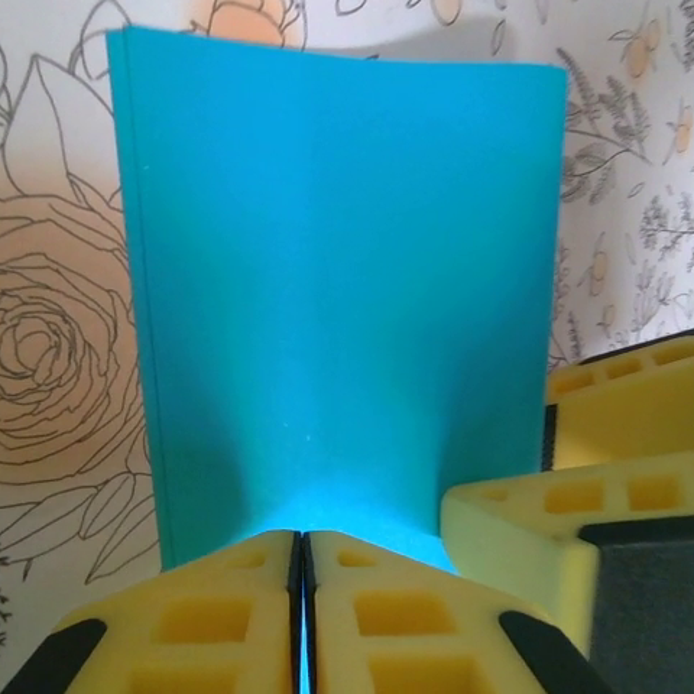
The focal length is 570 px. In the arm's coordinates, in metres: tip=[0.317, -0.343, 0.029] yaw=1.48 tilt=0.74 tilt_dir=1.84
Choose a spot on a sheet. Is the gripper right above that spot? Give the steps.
Sheet: at (346, 288)
Going straight down, the gripper lands at: (263, 528)
Offset right in the image ≈ 0.017 m
Offset up in the image ≈ 0.043 m
Image right, in the arm's axes = (cos(yaw), sin(yaw)) = (cos(1.48), sin(1.48)) = (0.091, 0.996)
Image up, in the arm's axes = (-sin(yaw), cos(yaw)) = (-0.996, 0.091)
Move = offset right * image right + offset up * image up = 0.017 * (0.091, 0.996) + 0.043 * (-0.996, 0.091) = (-0.041, 0.021) m
New position = tip + move = (0.317, -0.343) + (-0.041, 0.021) = (0.276, -0.322) m
Length of the move = sqrt((-0.041)^2 + 0.021^2) = 0.046 m
Lined up (within 0.02 m)? 0.046 >= 0.02, so no
